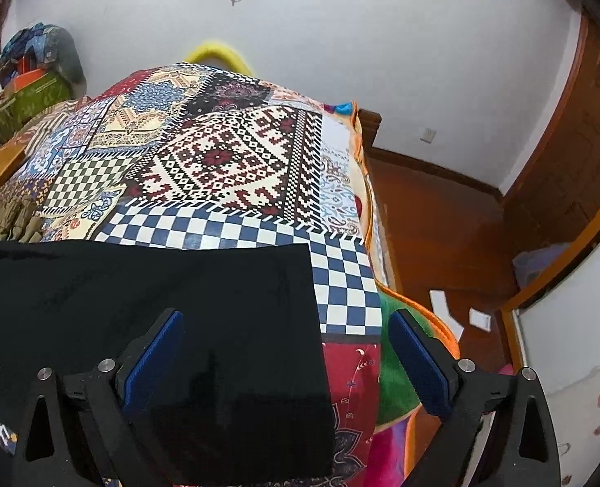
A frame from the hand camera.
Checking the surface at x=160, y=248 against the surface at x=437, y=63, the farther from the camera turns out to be the surface at x=437, y=63.
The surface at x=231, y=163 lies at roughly 254 mm from the camera.
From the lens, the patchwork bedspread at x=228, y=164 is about 251 mm away.
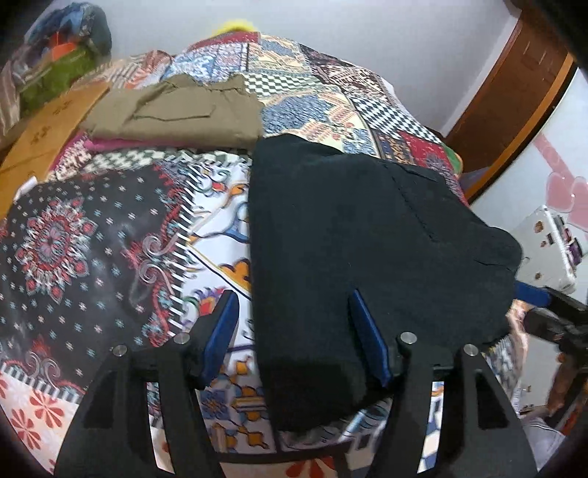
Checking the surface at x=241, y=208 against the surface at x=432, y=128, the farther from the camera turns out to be the surface at x=432, y=128.
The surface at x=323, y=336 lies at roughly 100 mm from the camera.
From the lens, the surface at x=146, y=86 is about 257 mm away.
